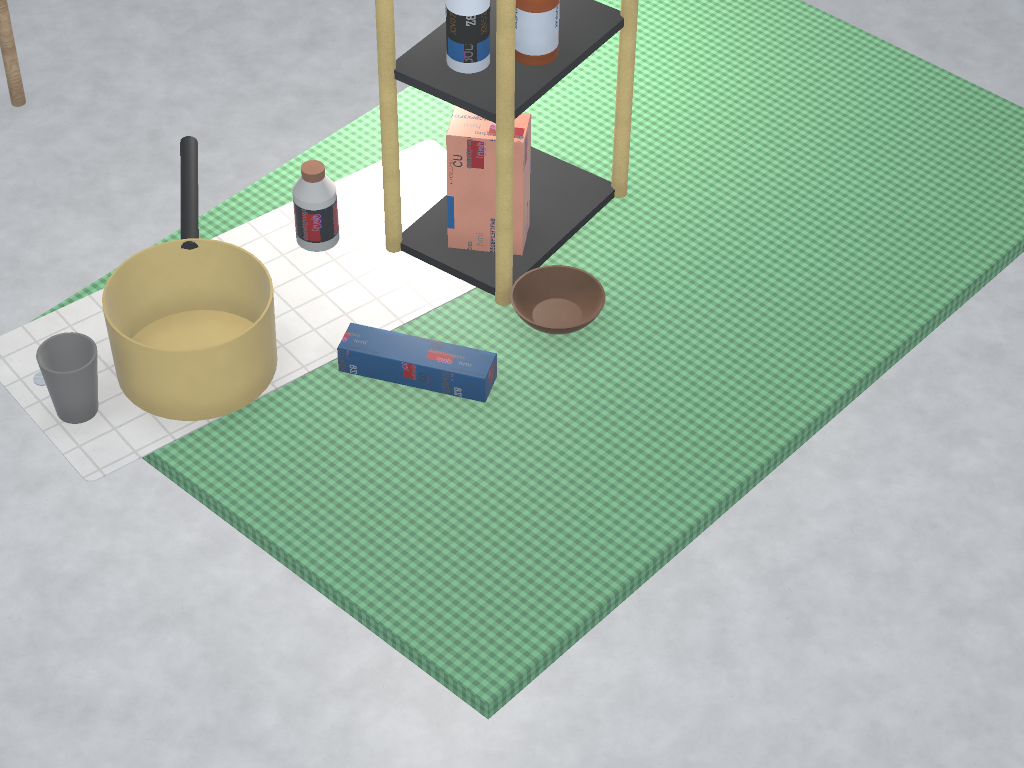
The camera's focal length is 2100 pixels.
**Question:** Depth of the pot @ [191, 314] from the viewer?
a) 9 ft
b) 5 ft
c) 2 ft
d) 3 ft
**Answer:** a

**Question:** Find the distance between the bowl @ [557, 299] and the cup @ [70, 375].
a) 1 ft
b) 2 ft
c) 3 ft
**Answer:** b

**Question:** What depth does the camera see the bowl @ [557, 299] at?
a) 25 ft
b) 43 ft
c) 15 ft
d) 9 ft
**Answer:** d

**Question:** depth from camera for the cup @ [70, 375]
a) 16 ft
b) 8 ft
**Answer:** b

